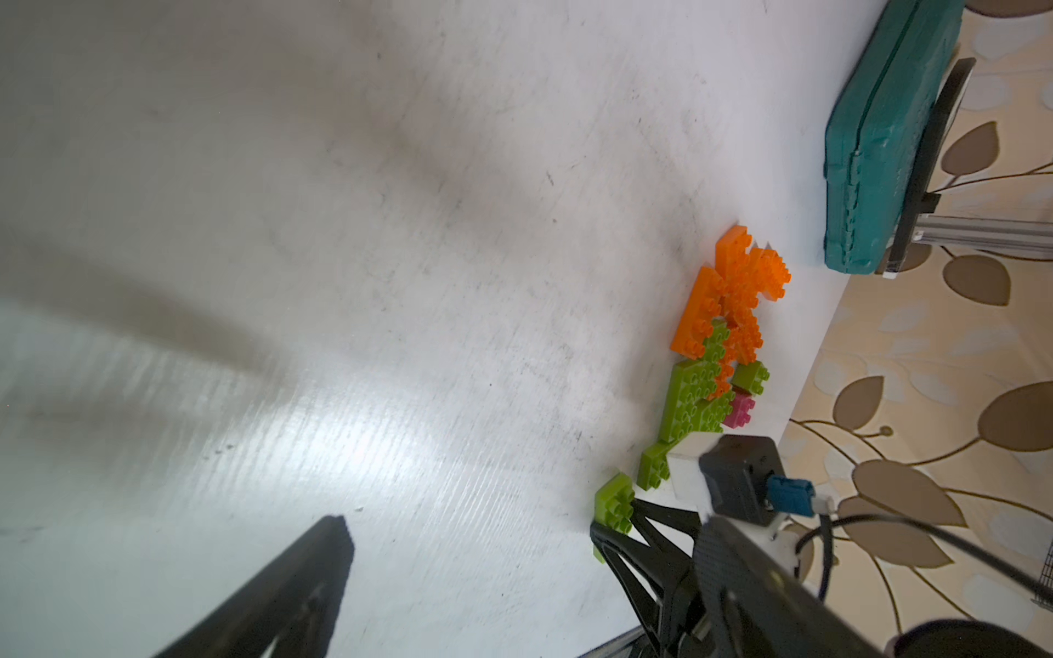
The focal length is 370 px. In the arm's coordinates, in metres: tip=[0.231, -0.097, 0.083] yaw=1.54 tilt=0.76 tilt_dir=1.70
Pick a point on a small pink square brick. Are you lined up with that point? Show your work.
Small pink square brick: at (739, 412)
Spot straight below the gripper: (400, 416)
Error right in the picture ≈ 0.337 m
Error up in the picture ≈ -0.130 m
Picture right, in the arm's axes = (cos(yaw), sin(yaw)) = (cos(1.54), sin(1.54)) = (0.031, 1.000)
Picture up, in the arm's axes = (-sin(yaw), cos(yaw)) = (-1.000, 0.031)
Move = error right * picture right + error up * picture up = 0.337 * (0.031, 1.000) + (-0.130) * (-1.000, 0.031) = (0.140, 0.333) m
Goal = tip + move = (0.231, -0.097) + (0.140, 0.333) = (0.371, 0.236) m
Distance to move = sqrt(0.140^2 + 0.333^2) = 0.361 m
Lined up (within 0.02 m)? 0.361 >= 0.02, so no
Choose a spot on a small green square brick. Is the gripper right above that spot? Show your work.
Small green square brick: at (749, 376)
Spot straight below the gripper: (400, 416)
Error right in the picture ≈ 0.359 m
Error up in the picture ≈ -0.100 m (as if seen from straight overhead; perspective puts the point's pixel above the landing spot)
Picture right, in the arm's axes = (cos(yaw), sin(yaw)) = (cos(1.54), sin(1.54)) = (0.031, 1.000)
Picture up, in the arm's axes = (-sin(yaw), cos(yaw)) = (-1.000, 0.031)
Move = error right * picture right + error up * picture up = 0.359 * (0.031, 1.000) + (-0.100) * (-1.000, 0.031) = (0.111, 0.356) m
Goal = tip + move = (0.231, -0.097) + (0.111, 0.356) = (0.342, 0.259) m
Distance to move = sqrt(0.111^2 + 0.356^2) = 0.373 m
Lined up (within 0.02 m)? 0.373 >= 0.02, so no
